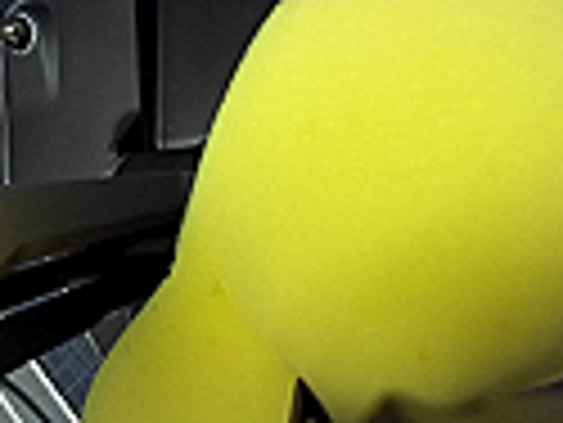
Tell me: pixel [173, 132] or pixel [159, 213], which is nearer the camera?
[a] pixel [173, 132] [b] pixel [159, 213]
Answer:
[b] pixel [159, 213]
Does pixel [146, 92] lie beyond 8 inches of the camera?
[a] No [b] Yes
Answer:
[b] Yes
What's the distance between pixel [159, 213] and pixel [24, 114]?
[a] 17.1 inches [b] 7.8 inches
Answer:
[a] 17.1 inches
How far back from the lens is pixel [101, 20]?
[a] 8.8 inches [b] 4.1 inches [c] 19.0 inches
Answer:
[c] 19.0 inches
